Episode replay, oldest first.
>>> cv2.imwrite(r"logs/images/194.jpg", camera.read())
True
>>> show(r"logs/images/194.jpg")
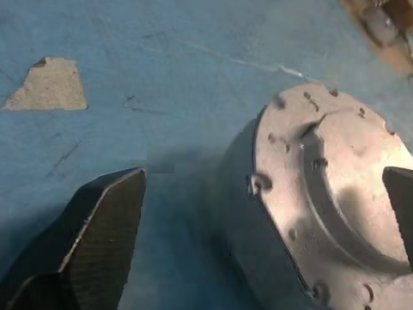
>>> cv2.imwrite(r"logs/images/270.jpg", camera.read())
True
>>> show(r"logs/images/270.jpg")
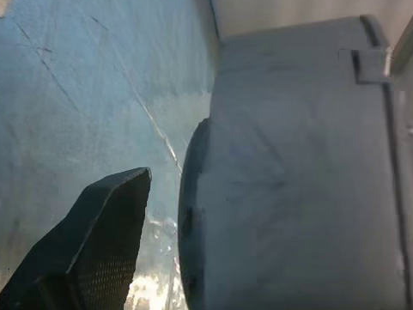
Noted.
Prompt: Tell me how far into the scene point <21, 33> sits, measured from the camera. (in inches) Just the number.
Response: 4.6

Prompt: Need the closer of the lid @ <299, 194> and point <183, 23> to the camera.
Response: lid @ <299, 194>

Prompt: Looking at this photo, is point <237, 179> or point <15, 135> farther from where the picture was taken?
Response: point <15, 135>

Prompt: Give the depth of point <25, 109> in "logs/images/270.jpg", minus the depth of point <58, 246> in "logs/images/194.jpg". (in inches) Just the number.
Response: 2.1

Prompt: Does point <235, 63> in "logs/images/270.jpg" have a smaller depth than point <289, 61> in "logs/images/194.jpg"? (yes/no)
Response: yes

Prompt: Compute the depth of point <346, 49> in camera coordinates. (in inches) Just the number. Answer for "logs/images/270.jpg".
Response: 2.5

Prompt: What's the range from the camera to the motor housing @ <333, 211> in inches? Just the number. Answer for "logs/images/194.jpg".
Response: 4.1

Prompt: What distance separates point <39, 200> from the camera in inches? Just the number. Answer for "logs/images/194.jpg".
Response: 4.2

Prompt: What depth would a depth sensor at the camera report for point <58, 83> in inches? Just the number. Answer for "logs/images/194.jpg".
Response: 5.3

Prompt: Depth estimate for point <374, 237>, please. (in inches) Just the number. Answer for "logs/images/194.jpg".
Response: 4.0

